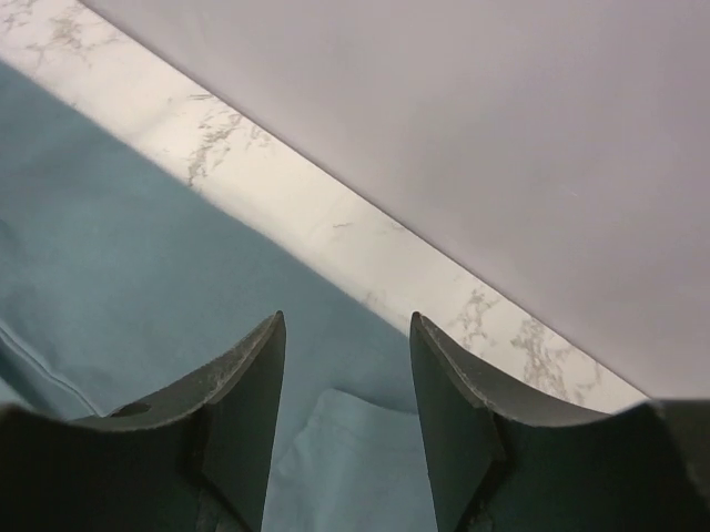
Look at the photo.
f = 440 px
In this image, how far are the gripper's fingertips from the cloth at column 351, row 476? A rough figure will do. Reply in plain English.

About 124 millimeters straight-line.

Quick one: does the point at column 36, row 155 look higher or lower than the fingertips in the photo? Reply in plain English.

The point at column 36, row 155 is higher in the photo.

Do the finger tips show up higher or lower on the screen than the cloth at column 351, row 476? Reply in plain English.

The finger tips are higher in the photo.

